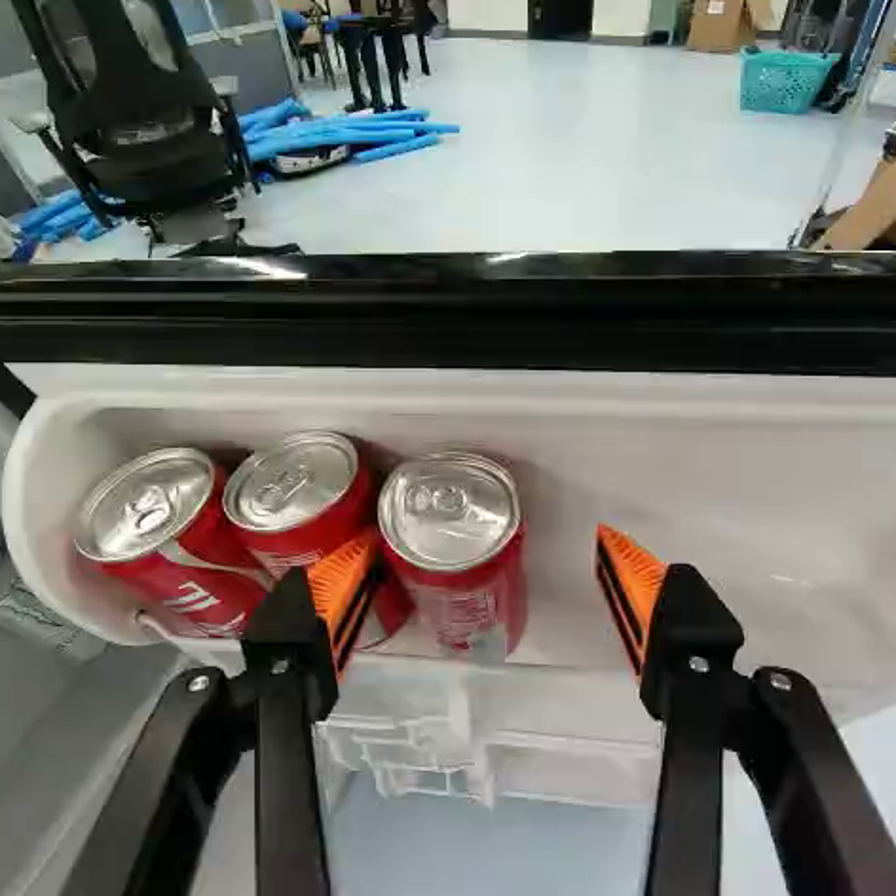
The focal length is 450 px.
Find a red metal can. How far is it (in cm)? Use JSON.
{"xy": [152, 524], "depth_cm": 17.1}
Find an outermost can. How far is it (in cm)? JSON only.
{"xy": [452, 526], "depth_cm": 16.3}
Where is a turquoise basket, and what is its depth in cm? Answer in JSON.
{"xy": [781, 80], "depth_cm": 287.3}
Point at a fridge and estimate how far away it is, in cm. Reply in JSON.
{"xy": [832, 431], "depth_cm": 16.1}
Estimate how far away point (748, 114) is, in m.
3.053
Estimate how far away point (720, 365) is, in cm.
14.5
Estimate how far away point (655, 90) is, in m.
3.608
